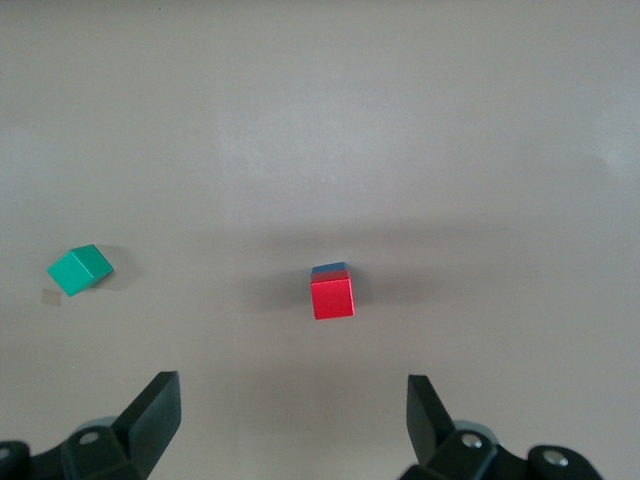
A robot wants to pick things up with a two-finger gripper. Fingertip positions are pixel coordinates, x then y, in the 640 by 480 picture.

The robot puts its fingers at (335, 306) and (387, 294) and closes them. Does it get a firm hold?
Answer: No

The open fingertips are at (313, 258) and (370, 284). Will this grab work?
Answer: No

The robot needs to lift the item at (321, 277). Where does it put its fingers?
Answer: [[305, 295], [359, 288]]

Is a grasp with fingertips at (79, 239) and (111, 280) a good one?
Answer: Yes

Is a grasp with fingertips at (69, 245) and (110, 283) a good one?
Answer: Yes

